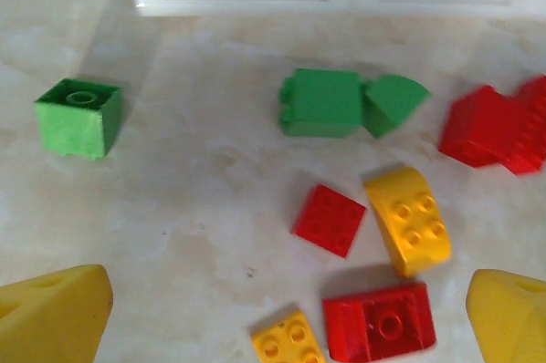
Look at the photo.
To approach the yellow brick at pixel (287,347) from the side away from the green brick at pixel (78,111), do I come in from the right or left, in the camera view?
Right

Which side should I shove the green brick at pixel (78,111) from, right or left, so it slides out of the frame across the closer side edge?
Right

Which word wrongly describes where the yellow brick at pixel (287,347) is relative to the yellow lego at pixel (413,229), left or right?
Right

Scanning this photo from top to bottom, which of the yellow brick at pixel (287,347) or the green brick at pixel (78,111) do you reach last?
The yellow brick

